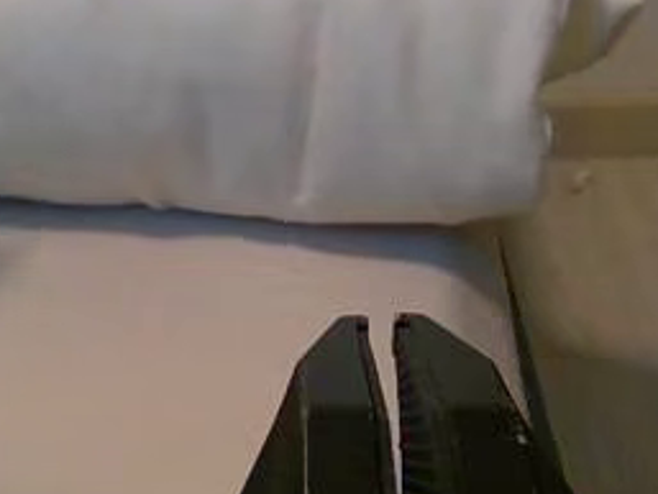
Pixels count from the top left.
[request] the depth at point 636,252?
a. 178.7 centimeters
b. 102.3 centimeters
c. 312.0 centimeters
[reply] b
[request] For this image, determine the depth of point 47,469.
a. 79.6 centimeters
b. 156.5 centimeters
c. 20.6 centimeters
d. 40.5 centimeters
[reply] c
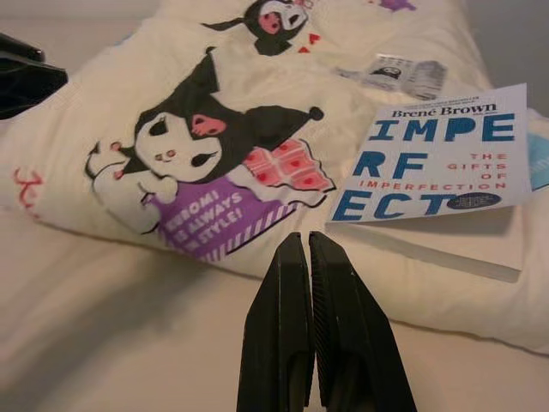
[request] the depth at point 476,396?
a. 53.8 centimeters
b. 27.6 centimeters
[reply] b
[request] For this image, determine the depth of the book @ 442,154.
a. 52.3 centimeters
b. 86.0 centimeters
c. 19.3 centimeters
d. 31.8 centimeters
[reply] d
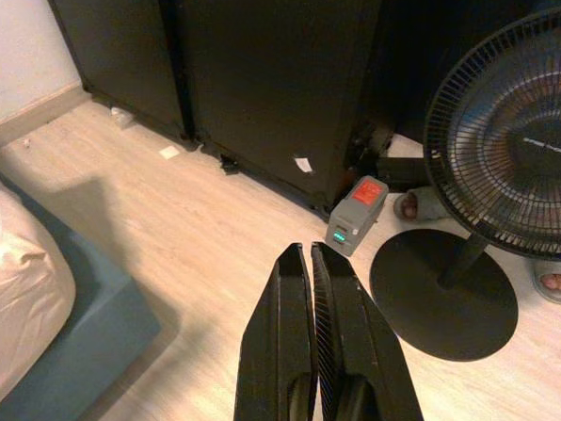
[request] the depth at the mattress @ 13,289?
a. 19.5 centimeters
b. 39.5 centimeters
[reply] b
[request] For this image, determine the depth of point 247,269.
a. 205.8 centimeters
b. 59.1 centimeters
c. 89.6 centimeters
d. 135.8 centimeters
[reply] c
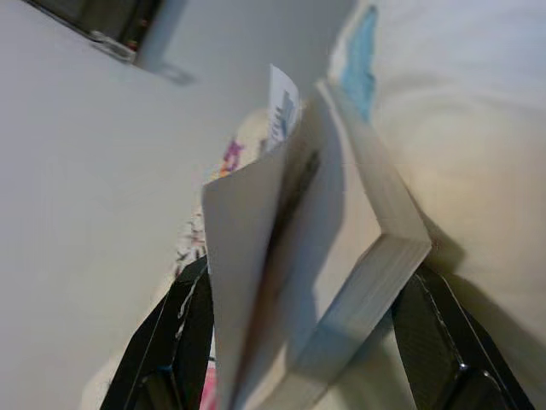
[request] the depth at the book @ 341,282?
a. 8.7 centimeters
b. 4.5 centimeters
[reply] a
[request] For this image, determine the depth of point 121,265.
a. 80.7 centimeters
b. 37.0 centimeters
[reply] a
